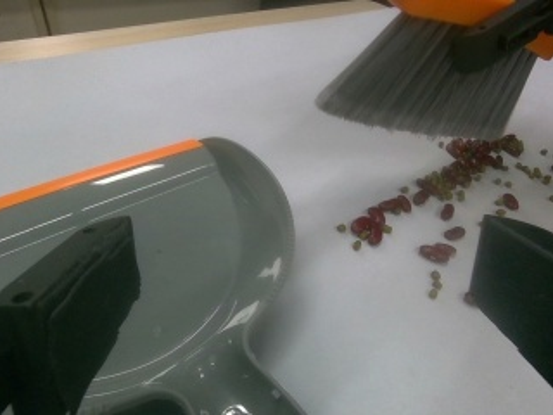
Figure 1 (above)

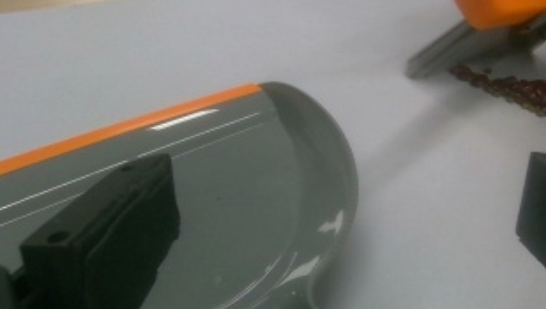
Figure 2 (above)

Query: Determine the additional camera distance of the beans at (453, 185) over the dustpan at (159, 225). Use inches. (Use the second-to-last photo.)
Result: 2.7
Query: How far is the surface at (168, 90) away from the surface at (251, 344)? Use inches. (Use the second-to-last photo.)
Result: 8.9
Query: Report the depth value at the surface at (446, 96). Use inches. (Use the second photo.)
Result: 10.6
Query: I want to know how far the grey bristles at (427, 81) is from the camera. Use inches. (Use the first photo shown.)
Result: 7.8
